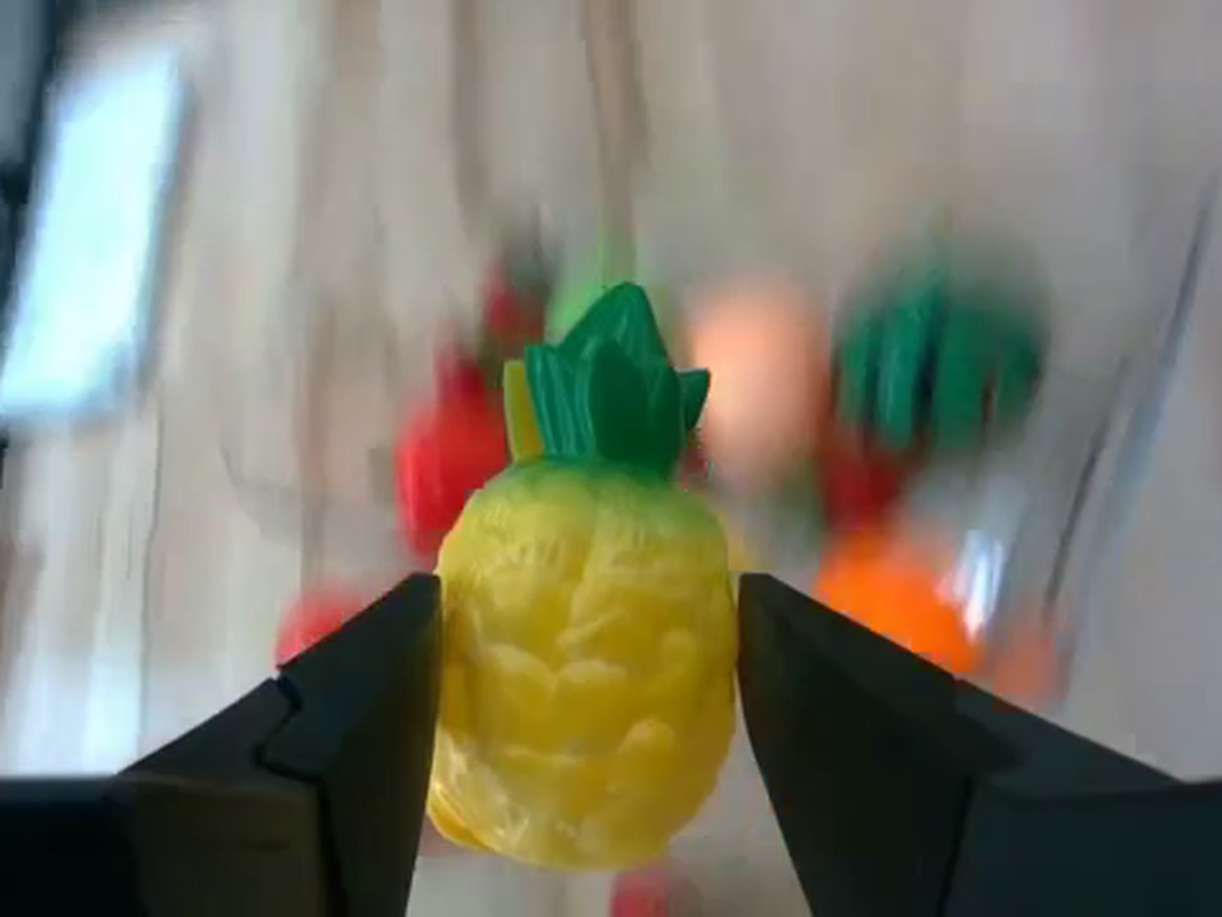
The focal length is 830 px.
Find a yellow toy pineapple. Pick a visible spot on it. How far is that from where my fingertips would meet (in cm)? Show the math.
Where the fingertips would meet: at (587, 611), depth ≈ 11.0 cm
Yellow toy pineapple: at (584, 638), depth ≈ 9.7 cm
Forward = object depth − fingertip depth = 9.7 − 11.0 = -1.3 cm
Right of the fingertips ≈ -0.2 cm
Down from the fingertips ≈ 0.1 cm
Straight-line distance = √(forward² + right² + down²) = √((-1.3)² + (-0.2)² + 0.1²) = 1.3 cm
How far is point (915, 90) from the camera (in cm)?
32.5
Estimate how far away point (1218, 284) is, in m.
0.263
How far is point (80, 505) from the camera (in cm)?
46.1
